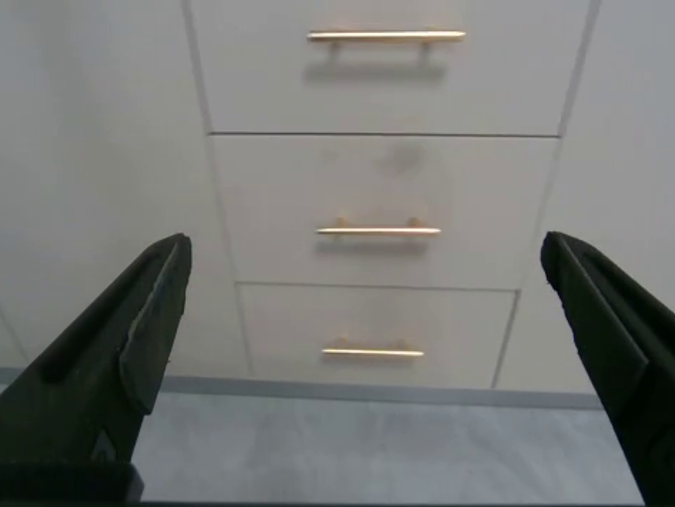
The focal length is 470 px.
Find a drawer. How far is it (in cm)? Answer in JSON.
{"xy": [481, 84], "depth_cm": 50.8}
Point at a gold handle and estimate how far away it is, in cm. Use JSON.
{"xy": [414, 230], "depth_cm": 61.4}
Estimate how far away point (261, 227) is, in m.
0.636
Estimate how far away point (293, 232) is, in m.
0.638
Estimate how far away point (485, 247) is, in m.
0.636
